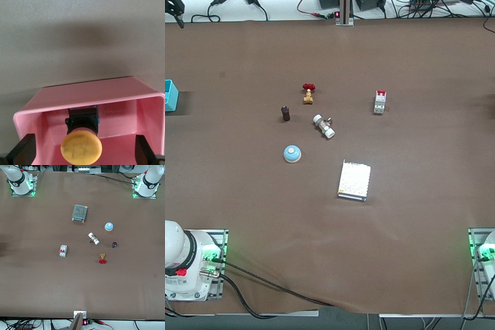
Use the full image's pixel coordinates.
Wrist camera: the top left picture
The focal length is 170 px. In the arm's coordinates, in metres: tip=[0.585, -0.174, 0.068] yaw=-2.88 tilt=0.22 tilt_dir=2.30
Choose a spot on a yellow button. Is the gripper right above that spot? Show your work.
Yellow button: at (81, 147)
Going straight down, the gripper lands at: (87, 139)
Gap right in the picture ≈ -0.005 m
Gap up in the picture ≈ -0.001 m
Picture right, in the arm's axes = (cos(yaw), sin(yaw)) = (cos(-2.88), sin(-2.88)) = (-0.966, -0.259)
Picture up, in the arm's axes = (-sin(yaw), cos(yaw)) = (0.259, -0.966)
Move = gap right × picture right + gap up × picture up = -0.005 × (-0.966, -0.259) + (-0.001) × (0.259, -0.966) = (0.005, 0.002) m
New position = tip + move = (0.585, -0.174) + (0.005, 0.002) = (0.590, -0.172) m
Length of the move = √(0.005² + 0.002²) = 0.005 m
Lined up (within 0.02 m)? 0.005 < 0.02, so yes
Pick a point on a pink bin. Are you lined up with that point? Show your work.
Pink bin: at (149, 103)
Going straight down, the gripper lands at: (87, 139)
Gap right in the picture ≈ 0.075 m
Gap up in the picture ≈ 0.018 m
Picture right, in the arm's axes = (cos(yaw), sin(yaw)) = (cos(-2.88), sin(-2.88)) = (-0.966, -0.259)
Picture up, in the arm's axes = (-sin(yaw), cos(yaw)) = (0.259, -0.966)
Move = gap right × picture right + gap up × picture up = 0.075 × (-0.966, -0.259) + 0.018 × (0.259, -0.966) = (-0.068, -0.037) m
New position = tip + move = (0.585, -0.174) + (-0.068, -0.037) = (0.517, -0.211) m
Length of the move = √((-0.068)² + (-0.037)²) = 0.077 m
Lined up (within 0.02 m)? 0.077 ≥ 0.02, so no
